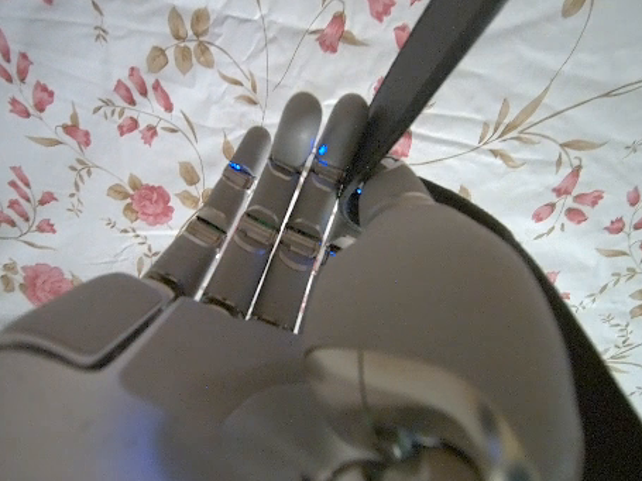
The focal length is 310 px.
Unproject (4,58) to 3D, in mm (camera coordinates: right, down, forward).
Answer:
(-279, -149, 248)

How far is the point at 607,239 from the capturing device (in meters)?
0.365

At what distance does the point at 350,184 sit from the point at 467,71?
0.224 meters

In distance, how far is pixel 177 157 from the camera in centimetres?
30.1

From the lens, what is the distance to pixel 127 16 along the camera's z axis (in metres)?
0.240

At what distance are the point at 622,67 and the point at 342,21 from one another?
0.734ft

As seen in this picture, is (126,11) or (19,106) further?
(19,106)

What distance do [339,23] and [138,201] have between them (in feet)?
0.826

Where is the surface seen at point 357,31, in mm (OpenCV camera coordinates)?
(27, -152, 259)

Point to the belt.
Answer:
(435, 54)

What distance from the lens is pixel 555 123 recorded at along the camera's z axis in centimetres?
30.3

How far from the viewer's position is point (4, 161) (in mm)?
292

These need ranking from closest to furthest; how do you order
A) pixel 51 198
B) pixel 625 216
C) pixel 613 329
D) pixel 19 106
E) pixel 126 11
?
pixel 126 11 → pixel 19 106 → pixel 51 198 → pixel 625 216 → pixel 613 329

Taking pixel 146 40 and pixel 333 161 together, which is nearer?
pixel 333 161

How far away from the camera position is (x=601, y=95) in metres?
0.294

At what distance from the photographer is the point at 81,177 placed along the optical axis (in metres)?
0.306

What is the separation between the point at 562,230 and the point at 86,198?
506mm

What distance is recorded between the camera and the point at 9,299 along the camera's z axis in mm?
387
